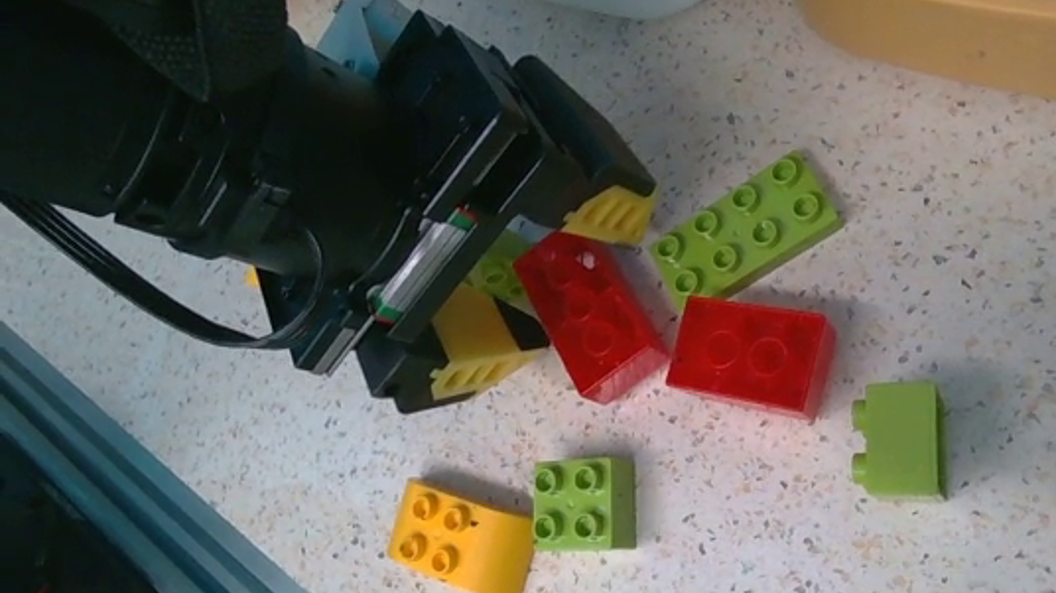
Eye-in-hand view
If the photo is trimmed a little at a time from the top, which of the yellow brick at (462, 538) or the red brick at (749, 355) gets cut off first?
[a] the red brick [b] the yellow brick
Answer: a
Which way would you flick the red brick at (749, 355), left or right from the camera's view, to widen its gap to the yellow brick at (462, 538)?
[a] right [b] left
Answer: a
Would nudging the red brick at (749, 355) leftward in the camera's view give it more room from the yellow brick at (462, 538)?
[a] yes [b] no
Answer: b
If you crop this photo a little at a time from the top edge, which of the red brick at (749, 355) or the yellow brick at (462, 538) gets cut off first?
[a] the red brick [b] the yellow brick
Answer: a
